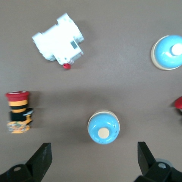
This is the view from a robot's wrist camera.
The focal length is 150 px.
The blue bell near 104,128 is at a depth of 26 centimetres.
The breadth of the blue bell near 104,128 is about 6 centimetres.
